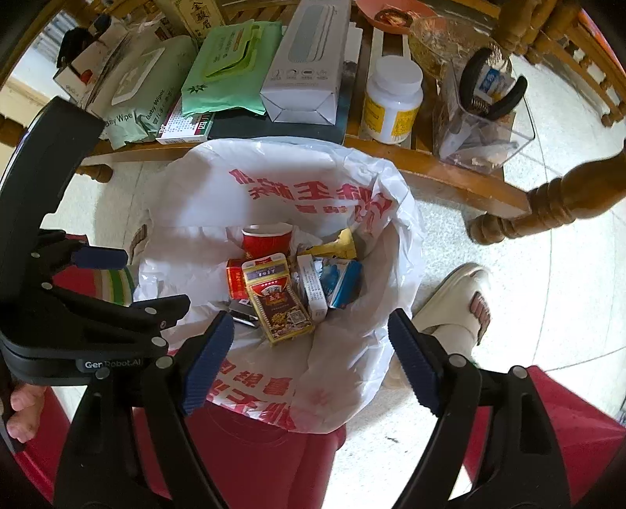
**Teleop here, how wide is the card box at [280, 304] so I can set the jaws? [centimetres] A rough figure will do.**
About 6 cm.

**Please tell me the depth of the green wipes pack at [231, 67] as seen from the camera. [centimetres] A rough figure will do.**
About 19 cm.

**Out of the low wooden table at [430, 172] and the card box at [280, 304], which is closer in?**
The low wooden table.

**please estimate depth for the white box at [309, 59]
[centimetres] A rough figure will do.**
About 17 cm.

